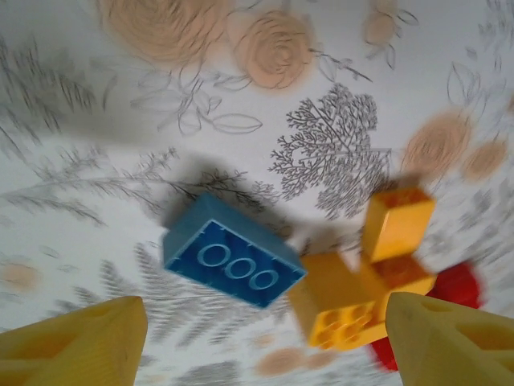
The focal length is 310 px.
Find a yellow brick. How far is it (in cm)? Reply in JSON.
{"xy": [398, 213], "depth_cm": 16.3}
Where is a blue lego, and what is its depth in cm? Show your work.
Location: (214, 247)
Opposite edges: (214, 288), (255, 223)
Span in pixels = √((255 - 214)² + (288 - 223)²) = 77 px
Physical span ≈ 3.5 cm
Depth = focal length · physical span / span in pixels = 310 · 3.5 / 77 = 14.1 cm
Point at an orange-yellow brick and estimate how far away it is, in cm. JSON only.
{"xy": [331, 303], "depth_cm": 15.8}
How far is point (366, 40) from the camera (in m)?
0.123
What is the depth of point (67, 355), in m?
0.061
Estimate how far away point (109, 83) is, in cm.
10.6
